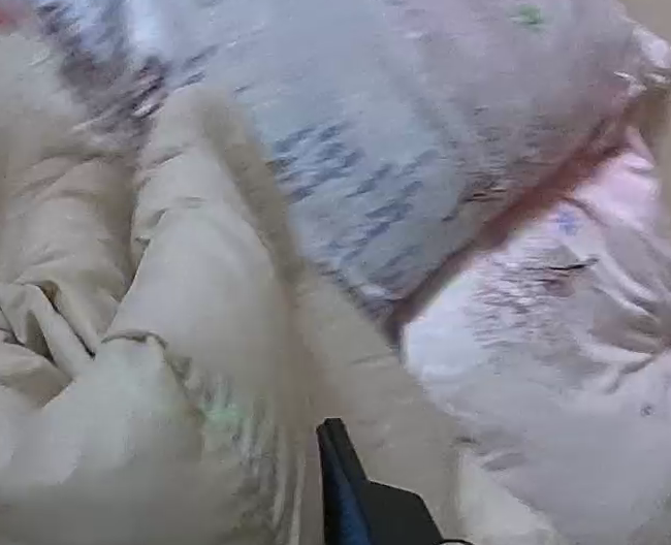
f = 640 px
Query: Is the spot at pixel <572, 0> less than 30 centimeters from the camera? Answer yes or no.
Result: no
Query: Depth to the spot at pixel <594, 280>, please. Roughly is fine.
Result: Roughly 54 centimeters.
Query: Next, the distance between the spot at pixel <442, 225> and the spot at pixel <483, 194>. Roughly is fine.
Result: About 4 centimeters, straight-line.
